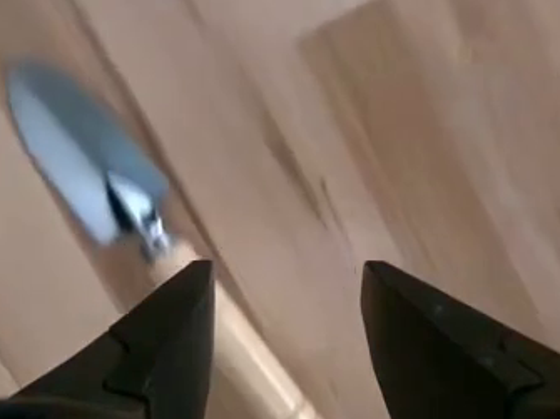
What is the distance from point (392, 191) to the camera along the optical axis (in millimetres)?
190

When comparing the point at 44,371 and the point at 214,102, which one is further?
the point at 44,371

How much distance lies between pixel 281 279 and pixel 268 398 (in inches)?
1.65

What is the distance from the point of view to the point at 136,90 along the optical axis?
0.183 meters

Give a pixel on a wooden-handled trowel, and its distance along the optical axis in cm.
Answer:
[261, 371], 19.1 cm

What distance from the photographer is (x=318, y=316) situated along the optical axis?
7.95 inches

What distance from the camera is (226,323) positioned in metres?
0.191

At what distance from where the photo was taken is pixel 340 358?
0.206 m

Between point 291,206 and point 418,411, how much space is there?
11.5 centimetres

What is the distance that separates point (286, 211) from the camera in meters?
0.192

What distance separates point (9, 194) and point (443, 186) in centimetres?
15.7

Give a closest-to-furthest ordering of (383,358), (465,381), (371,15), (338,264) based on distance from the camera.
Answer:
1. (465,381)
2. (383,358)
3. (371,15)
4. (338,264)

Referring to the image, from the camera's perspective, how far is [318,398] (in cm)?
20.9

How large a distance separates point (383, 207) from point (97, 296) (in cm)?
11.1

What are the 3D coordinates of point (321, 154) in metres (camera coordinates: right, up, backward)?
(0.014, 0.019, -0.188)

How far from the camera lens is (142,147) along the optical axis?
0.612ft

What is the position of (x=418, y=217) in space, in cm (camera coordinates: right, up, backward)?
(4.8, -0.3, -19.3)

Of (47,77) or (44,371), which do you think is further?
(44,371)
